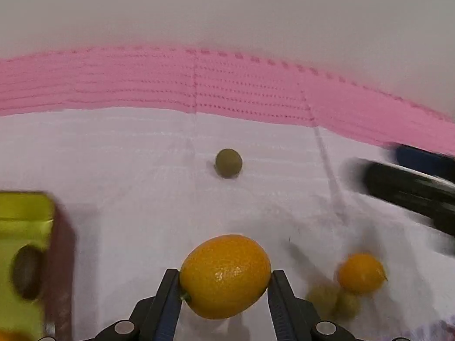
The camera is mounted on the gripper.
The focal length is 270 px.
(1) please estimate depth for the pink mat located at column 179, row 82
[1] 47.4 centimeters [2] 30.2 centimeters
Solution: 2
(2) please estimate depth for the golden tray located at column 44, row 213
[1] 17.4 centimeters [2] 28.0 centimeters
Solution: 1
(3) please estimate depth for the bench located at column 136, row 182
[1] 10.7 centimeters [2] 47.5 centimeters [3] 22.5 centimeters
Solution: 3
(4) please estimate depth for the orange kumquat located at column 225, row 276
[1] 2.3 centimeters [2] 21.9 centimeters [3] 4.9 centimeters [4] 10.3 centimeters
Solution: 4
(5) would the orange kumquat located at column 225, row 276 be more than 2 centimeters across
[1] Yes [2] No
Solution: 1
